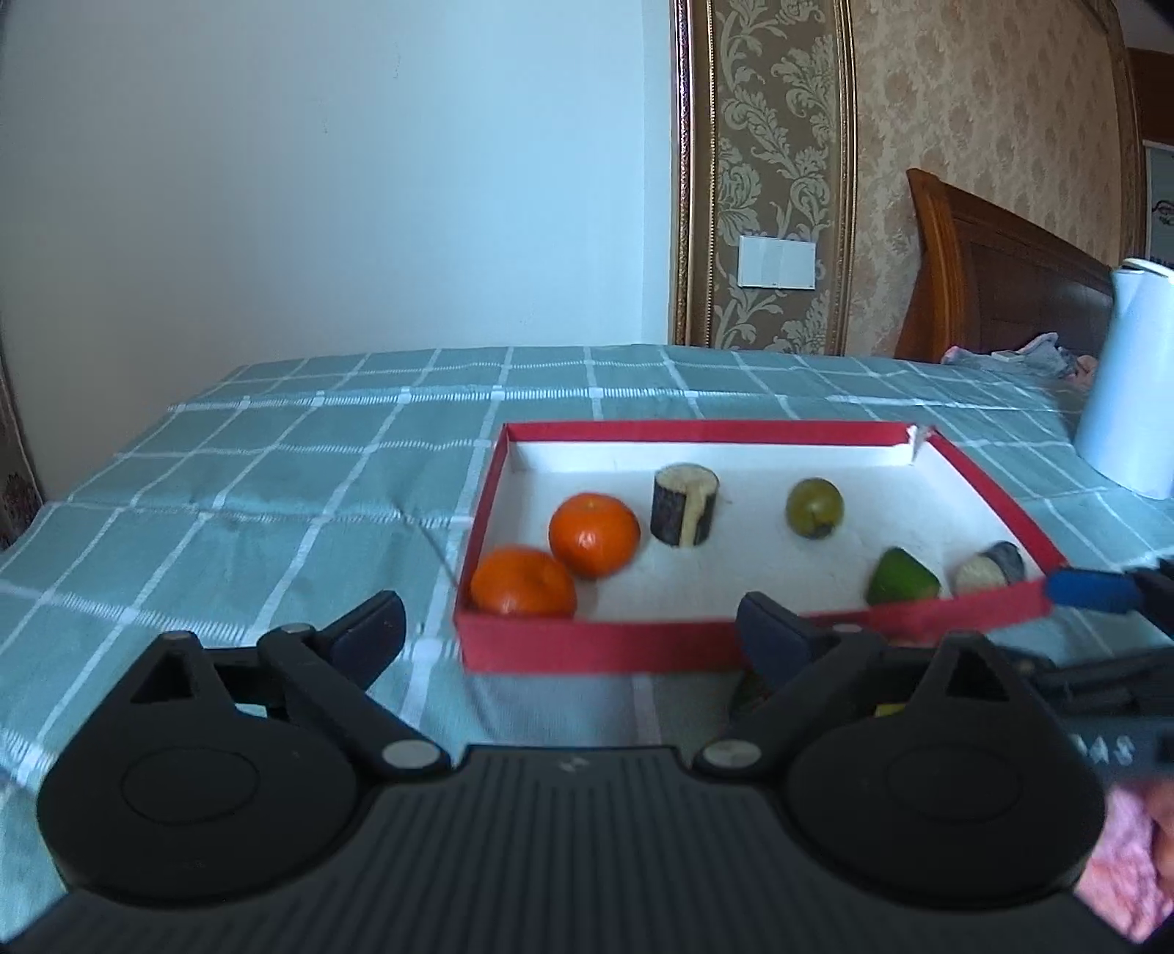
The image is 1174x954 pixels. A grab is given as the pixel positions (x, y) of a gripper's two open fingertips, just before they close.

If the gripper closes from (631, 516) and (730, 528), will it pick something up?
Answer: Yes

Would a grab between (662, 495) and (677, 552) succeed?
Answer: Yes

